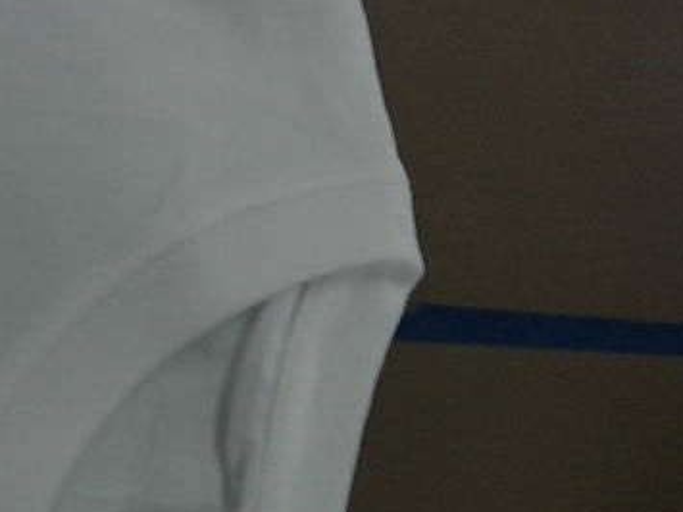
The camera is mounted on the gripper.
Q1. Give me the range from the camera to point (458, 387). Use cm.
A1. 23.8

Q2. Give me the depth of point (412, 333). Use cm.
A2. 23.0

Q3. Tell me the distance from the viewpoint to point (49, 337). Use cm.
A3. 17.4

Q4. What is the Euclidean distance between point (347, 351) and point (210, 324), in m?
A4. 0.037

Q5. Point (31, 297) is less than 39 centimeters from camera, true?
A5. Yes

